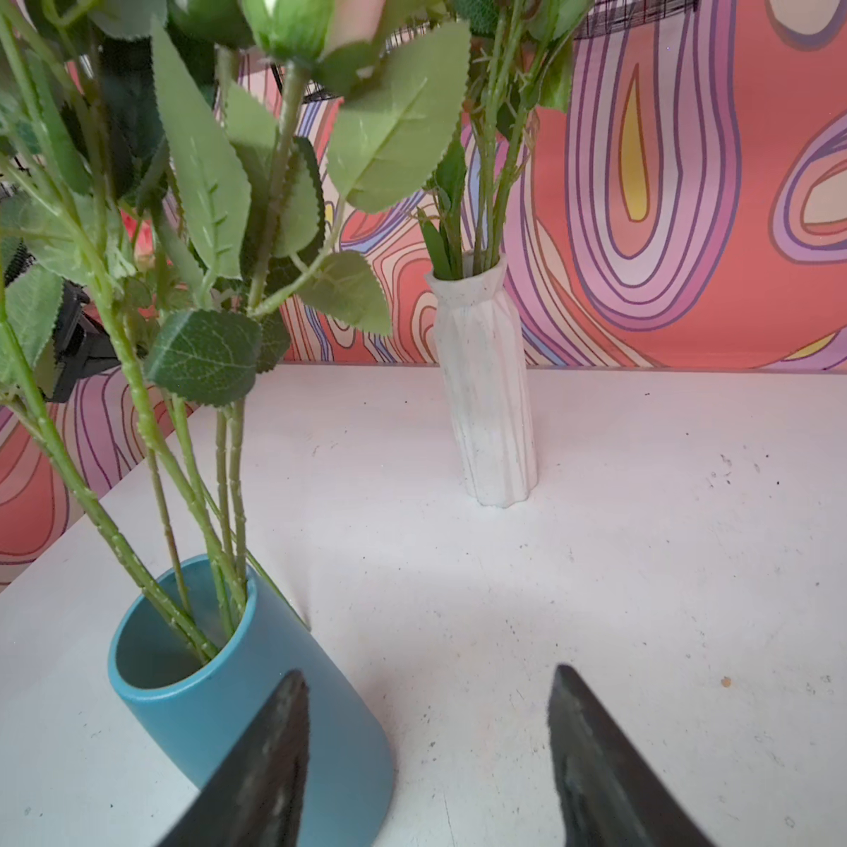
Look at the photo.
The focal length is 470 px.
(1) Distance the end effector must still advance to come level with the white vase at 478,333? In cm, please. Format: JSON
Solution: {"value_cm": 33.7}
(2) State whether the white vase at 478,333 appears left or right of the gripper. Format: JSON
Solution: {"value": "right"}
